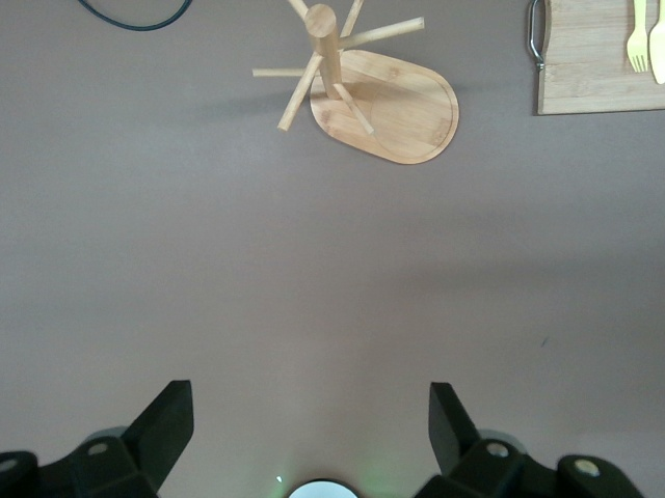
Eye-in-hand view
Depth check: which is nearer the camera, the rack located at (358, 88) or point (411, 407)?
the rack located at (358, 88)
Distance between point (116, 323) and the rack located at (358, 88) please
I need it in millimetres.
It's about 543 millimetres.
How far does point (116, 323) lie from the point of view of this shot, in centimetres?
The depth is 67.1 centimetres.
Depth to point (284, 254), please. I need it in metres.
The camera is 0.641 metres from point (284, 254).
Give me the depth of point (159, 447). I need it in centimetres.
The camera is 12.3 centimetres from point (159, 447).
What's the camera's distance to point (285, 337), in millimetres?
Roughly 669 millimetres.
